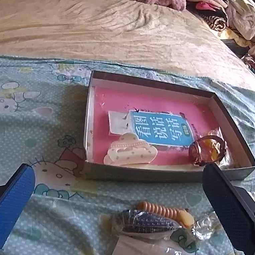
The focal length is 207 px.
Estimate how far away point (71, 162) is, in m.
0.29
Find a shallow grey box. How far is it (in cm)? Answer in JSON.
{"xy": [171, 175], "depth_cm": 27.0}
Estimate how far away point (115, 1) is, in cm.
116.4
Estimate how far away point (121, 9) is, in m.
1.03
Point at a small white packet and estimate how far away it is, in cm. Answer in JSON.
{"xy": [119, 121], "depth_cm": 35.3}
